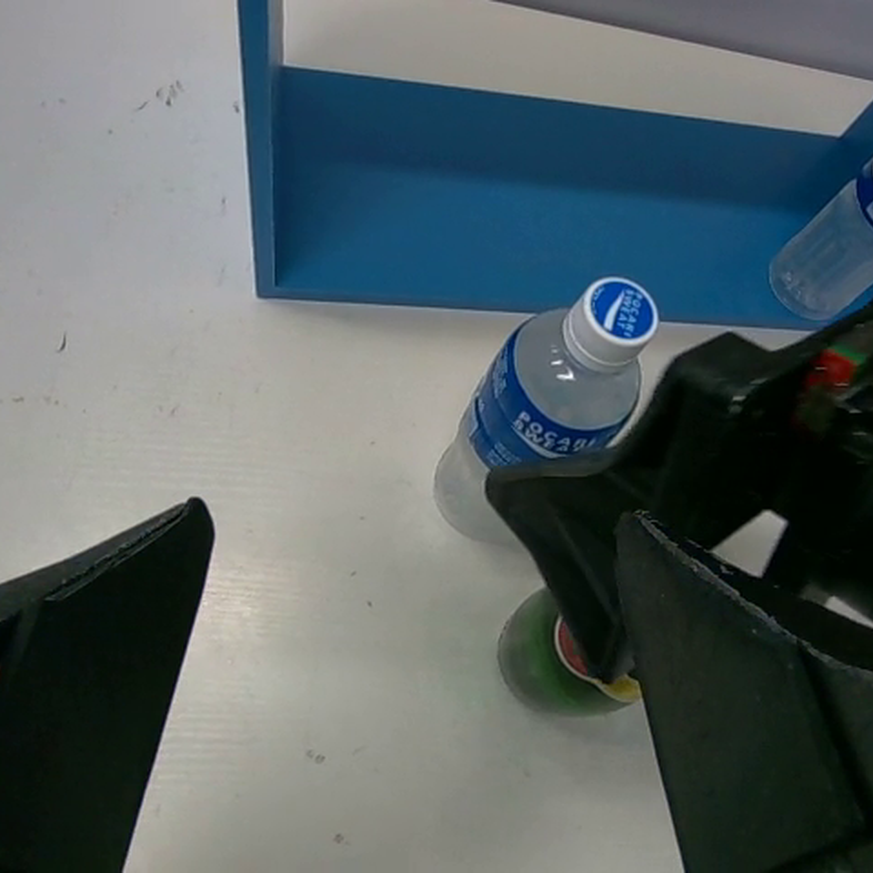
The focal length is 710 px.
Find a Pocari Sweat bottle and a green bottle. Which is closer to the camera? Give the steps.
Pocari Sweat bottle: pixel (557, 391), depth ≈ 28.3 cm
Green bottle: pixel (541, 662), depth ≈ 33.4 cm
Compare the depths: 28.3 < 33.4
Closer: Pocari Sweat bottle
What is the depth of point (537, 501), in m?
0.22
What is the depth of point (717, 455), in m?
0.14
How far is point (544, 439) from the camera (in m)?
0.30
